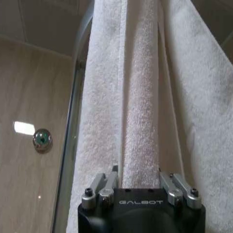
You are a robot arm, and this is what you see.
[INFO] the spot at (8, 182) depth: 74.4 cm.
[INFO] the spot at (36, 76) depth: 96.3 cm.
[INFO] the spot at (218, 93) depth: 20.0 cm.
